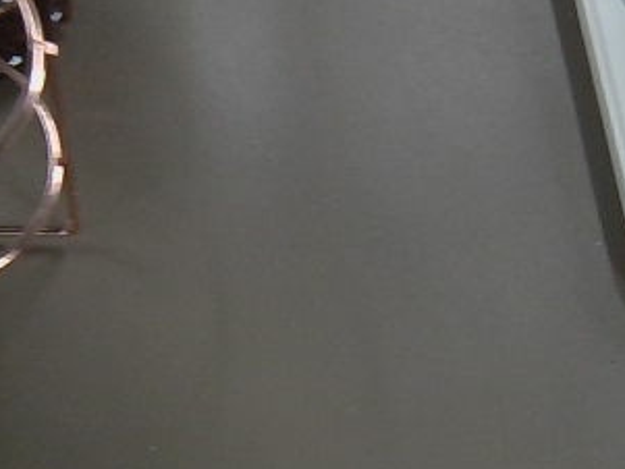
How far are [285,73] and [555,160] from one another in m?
0.120

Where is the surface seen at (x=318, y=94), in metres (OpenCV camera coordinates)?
(0.003, -0.057, 0.405)

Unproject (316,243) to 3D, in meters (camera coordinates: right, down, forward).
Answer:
(0.002, 0.004, 0.378)

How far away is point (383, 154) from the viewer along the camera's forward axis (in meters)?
0.399

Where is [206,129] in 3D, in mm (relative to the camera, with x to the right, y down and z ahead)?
(-41, -40, 389)

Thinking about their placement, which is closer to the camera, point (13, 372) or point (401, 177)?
point (13, 372)

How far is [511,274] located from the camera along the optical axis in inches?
15.26

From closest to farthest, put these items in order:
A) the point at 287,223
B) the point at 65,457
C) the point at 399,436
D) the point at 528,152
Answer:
1. the point at 65,457
2. the point at 399,436
3. the point at 287,223
4. the point at 528,152

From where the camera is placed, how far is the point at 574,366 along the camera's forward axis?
37.6 cm

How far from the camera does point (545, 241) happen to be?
397mm

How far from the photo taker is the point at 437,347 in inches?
14.53

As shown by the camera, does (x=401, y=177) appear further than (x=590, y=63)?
No

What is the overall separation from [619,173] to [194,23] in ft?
0.623

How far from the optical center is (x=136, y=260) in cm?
36.2

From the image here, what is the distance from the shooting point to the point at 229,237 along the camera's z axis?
0.372 meters

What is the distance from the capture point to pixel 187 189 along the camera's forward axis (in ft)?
1.236

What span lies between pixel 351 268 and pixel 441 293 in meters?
0.037

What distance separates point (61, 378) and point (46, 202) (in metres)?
0.064

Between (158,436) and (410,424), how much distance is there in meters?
0.091

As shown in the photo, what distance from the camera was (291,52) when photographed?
41.0 cm

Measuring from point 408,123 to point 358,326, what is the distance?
0.308ft

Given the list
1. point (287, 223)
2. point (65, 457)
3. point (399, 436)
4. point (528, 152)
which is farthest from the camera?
point (528, 152)

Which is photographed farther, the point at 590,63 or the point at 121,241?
the point at 590,63
